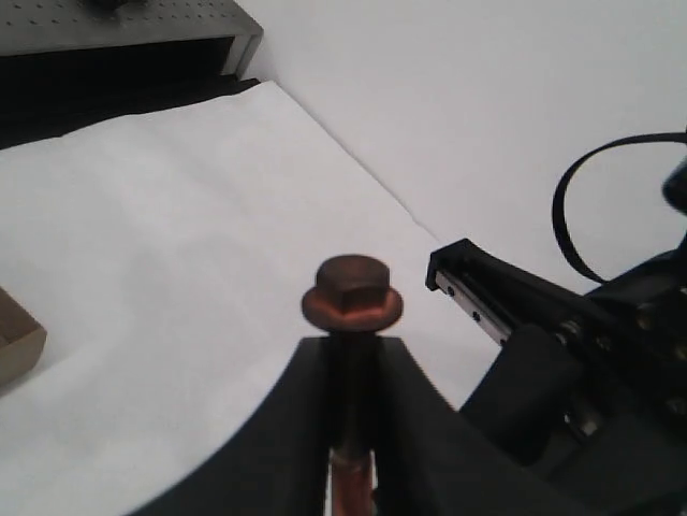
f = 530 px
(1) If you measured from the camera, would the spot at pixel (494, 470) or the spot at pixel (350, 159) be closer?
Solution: the spot at pixel (494, 470)
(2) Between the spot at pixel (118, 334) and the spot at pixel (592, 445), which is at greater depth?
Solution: the spot at pixel (118, 334)
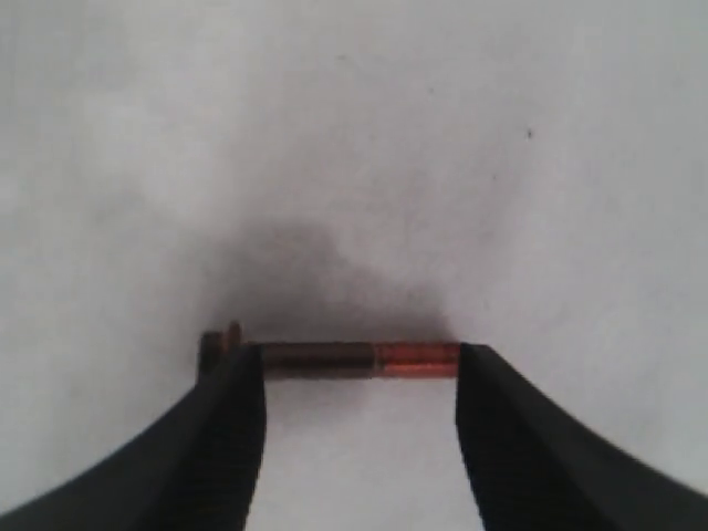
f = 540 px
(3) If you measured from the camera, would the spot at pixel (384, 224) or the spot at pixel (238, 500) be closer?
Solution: the spot at pixel (238, 500)
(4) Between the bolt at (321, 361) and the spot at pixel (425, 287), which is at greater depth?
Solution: the spot at pixel (425, 287)
